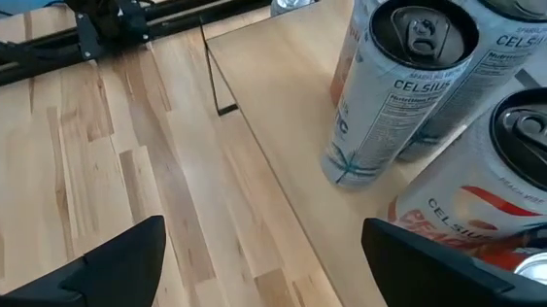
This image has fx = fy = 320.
**Question:** What's the spacing between the jaw tips and the silver can located at (418,43)? Give it in inches. Use a full sentence.
**Answer:** From the fingertips, the distance to the silver can located at (418,43) comes to 5.1 in.

**Question:** How far must I translate sideways so my jaws align with the white can located at (474,199)? Give it in inches. Use a full sentence.
**Answer:** The left/right displacement of the white can located at (474,199) relative to the tool tip is 4.1 in right.

**Question:** Estimate how much forward motion is left before the fingertips come level with the white can located at (474,199). Give it in inches. Use a full sentence.
**Answer:** Depth-wise, along the approach, the white can located at (474,199) lies in front of the fingers by 1.7 in.

